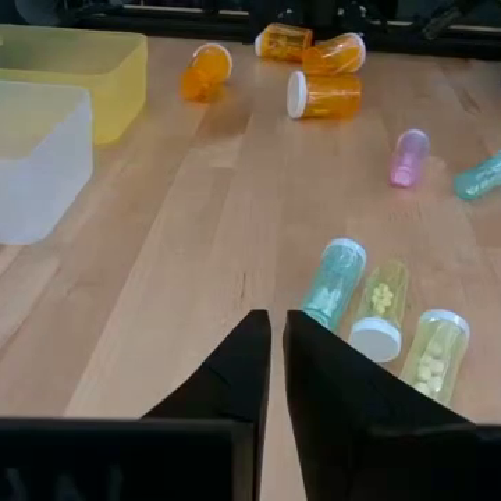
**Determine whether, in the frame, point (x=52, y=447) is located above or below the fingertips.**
below

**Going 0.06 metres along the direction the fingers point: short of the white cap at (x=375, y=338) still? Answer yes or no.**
yes

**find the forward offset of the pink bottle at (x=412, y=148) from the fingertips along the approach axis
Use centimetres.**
about 30.6 centimetres

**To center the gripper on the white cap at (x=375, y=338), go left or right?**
right

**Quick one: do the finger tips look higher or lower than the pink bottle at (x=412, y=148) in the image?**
lower

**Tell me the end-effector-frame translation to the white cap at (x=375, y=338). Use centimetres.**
right: 6.4 centimetres / down: 6.9 centimetres / forward: 11.5 centimetres

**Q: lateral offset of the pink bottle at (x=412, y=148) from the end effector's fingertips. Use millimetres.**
right: 144 millimetres

